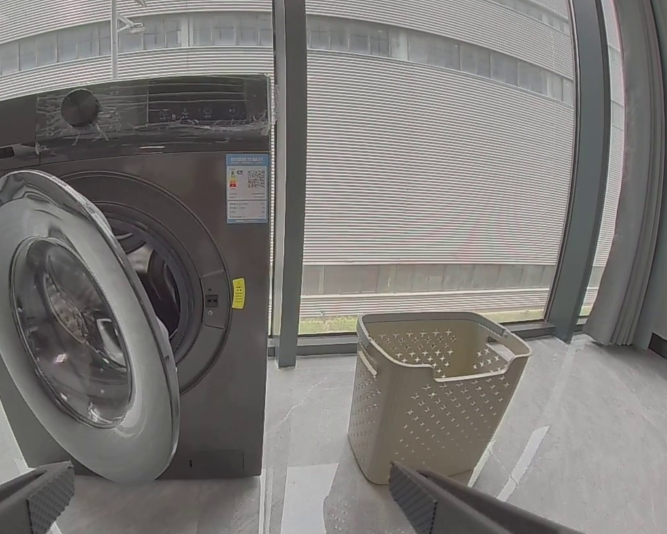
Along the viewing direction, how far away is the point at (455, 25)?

45.6 in.

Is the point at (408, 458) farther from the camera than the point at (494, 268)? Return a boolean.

False

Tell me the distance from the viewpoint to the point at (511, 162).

55.4 in.

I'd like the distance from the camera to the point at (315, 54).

40.3 in.

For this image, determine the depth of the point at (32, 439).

19.1 in.

